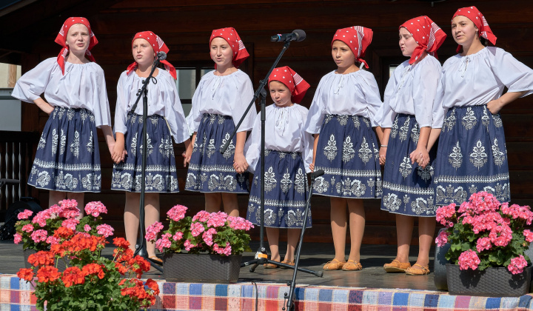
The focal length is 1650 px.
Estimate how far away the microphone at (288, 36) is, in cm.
1016.4
